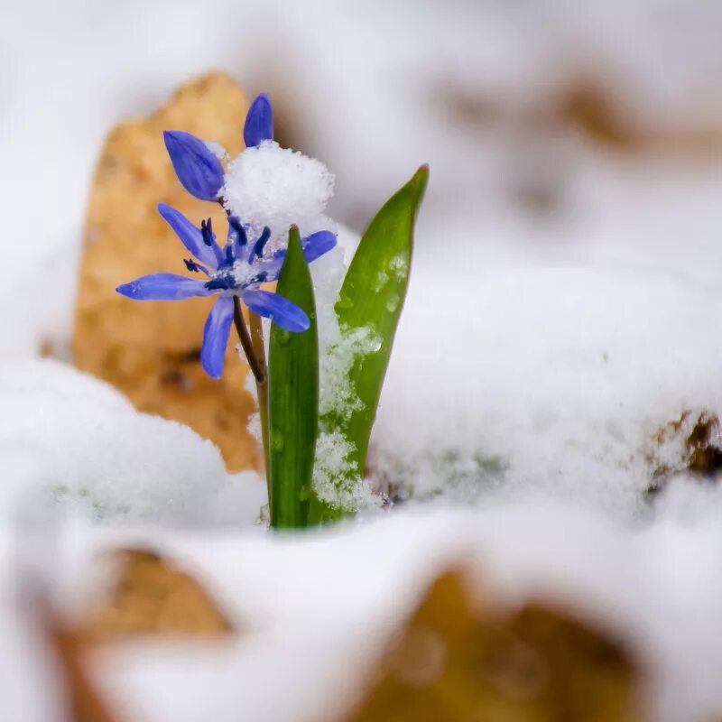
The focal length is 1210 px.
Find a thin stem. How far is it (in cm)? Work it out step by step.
Position in the image: (258, 372)
Opposite edges: (236, 296), (269, 513)
Apparent size = √((269 − 236)² + (513 − 296)²) = 219 px
Physical size ≈ 2.2 cm
Distance = focal length × physical size / apparent size = 1210 × 2.2 / 219 = 12.2 cm
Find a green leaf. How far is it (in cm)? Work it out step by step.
Position in the image: (374, 309)
Opposite edges: (356, 474), (423, 165)
Apparent size = √((423 − 356)² + (474 − 165)²) = 316 px
Physical size ≈ 3.3 cm
Distance = focal length × physical size / apparent size = 1210 × 3.3 / 316 = 12.6 cm
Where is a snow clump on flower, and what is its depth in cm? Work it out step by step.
Position in the image: (278, 191)
Opposite edges: (226, 173), (325, 208)
Apparent size = √((325 − 226)² + (208 − 173)²) = 105 px
Physical size ≈ 1.0 cm
Distance = focal length × physical size / apparent size = 1210 × 1.0 / 105 = 11.5 cm
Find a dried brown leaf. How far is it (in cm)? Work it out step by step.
Position in the image: (146, 248)
Opposite edges: (152, 115), (168, 416)
Apparent size = √((168 − 152)² + (416 − 115)²) = 301 px
Physical size ≈ 4.1 cm
Distance = focal length × physical size / apparent size = 1210 × 4.1 / 301 = 16.5 cm
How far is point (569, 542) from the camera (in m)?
0.100
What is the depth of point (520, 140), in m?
0.198
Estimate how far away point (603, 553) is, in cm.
10.0
